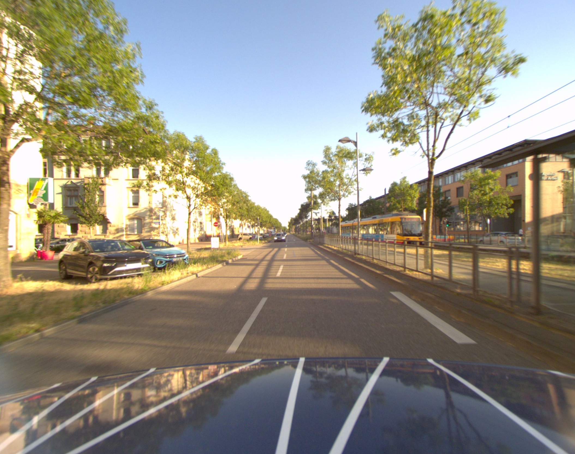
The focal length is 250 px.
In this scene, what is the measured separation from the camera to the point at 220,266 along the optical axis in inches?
484

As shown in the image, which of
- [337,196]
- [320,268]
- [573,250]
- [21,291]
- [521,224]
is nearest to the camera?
[21,291]

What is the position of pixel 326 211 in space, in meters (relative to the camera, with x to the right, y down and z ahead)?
(5.42, -2.11, 32.95)

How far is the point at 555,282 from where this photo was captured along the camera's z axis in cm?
712

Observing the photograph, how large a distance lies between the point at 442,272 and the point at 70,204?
41998mm

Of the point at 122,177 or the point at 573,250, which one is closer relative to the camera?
the point at 573,250

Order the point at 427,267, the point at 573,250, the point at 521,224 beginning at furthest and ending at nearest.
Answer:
the point at 521,224 > the point at 573,250 > the point at 427,267

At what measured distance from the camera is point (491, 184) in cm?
1854

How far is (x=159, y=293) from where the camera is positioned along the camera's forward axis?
23.5 ft

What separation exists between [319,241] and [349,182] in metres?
10.4

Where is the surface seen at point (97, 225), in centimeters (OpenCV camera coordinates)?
(-2406, -17, 3343)

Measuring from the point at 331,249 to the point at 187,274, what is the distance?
1165 centimetres

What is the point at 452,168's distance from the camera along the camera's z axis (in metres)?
47.7

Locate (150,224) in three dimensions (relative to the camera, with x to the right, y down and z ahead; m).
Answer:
(-17.61, -0.33, 33.52)

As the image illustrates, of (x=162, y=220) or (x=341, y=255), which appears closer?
(x=341, y=255)

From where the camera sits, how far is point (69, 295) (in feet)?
23.0

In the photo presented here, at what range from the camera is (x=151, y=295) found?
22.5 ft

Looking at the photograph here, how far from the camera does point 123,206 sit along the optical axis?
33382mm

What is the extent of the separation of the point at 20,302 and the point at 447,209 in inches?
1984

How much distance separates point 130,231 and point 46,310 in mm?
31877

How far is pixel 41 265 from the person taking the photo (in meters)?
15.9

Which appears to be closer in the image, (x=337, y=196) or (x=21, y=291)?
(x=21, y=291)

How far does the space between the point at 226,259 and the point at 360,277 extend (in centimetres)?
859
